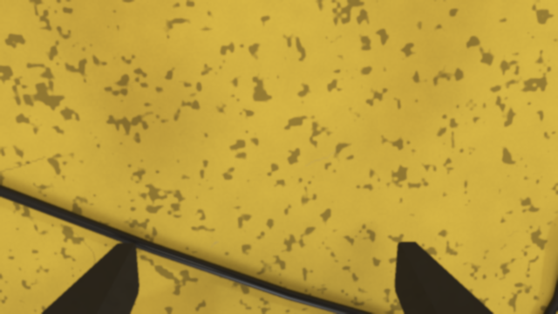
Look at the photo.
Measured sideways from the fingers, the position of pixel <159, 275> is 0.040m left.
To bring the tool in line with pixel <554, 223>, nudge it right.
The separation between the fingertips and pixel <554, 119> measures 0.110m.
Pixel <554, 223> lies ahead of the gripper tips, along the gripper axis, by 0.033m.
The approach depth from the fingertips to pixel <159, 275> is about 0.031m.
